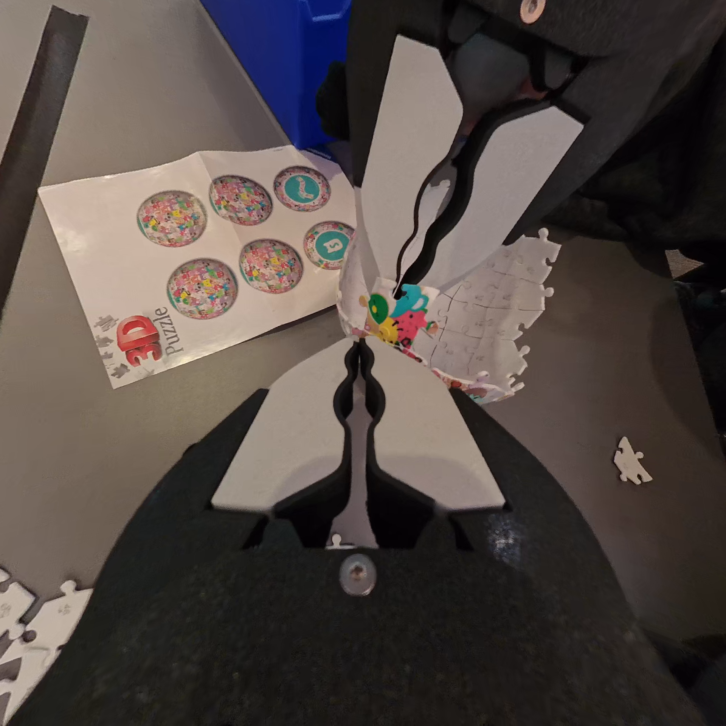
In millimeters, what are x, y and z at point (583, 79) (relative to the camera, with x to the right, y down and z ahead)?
(64, -82, 88)

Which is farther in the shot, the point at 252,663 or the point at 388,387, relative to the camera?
the point at 388,387

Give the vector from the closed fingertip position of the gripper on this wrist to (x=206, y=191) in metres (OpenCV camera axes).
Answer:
(-0.116, -0.118, 0.084)

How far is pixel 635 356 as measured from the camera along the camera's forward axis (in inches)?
11.65

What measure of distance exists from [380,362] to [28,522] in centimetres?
20.9

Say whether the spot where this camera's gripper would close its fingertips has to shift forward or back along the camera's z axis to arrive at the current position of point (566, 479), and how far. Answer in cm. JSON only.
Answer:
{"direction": "forward", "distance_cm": 10.2}

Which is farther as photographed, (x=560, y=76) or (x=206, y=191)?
(x=206, y=191)

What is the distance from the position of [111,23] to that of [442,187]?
309 millimetres

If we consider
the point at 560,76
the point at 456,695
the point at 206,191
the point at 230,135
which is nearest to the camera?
the point at 456,695

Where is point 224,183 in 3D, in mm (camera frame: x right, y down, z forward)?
(-106, -137, 233)

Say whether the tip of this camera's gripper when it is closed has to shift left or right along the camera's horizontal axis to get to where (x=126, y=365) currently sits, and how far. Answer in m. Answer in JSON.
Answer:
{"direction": "left", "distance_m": 0.146}

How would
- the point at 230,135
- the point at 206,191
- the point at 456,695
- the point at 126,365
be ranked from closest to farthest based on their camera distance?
the point at 456,695
the point at 126,365
the point at 206,191
the point at 230,135

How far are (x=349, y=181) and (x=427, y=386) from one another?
0.238 metres

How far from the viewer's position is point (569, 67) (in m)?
0.087

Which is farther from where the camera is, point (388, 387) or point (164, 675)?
point (388, 387)

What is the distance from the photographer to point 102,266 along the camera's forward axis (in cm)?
20.1

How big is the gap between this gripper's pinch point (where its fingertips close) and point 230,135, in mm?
231

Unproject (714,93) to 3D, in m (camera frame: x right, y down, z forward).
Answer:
(0.257, -0.197, 0.223)

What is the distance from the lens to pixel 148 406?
18.8cm

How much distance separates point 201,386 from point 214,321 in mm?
45

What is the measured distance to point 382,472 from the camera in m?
0.070

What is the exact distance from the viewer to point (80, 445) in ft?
0.572

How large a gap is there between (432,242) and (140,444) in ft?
0.646

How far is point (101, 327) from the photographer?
0.192 m

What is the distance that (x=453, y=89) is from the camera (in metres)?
0.093

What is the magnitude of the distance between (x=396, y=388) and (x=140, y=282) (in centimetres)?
20.3

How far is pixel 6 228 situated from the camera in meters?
0.192
